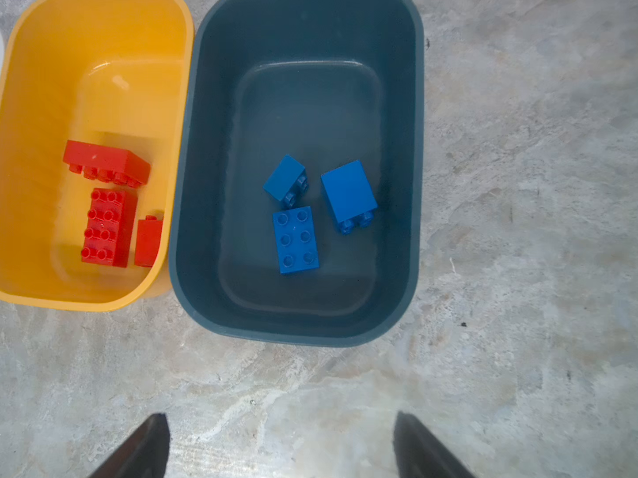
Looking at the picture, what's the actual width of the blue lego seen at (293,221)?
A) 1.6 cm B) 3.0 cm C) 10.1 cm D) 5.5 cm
B
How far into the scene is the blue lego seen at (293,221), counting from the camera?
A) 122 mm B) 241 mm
B
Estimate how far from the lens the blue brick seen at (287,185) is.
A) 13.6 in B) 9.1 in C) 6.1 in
B
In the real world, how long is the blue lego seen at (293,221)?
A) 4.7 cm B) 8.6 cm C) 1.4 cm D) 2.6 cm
A
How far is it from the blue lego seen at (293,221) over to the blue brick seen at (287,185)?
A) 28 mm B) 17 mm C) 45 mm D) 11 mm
A
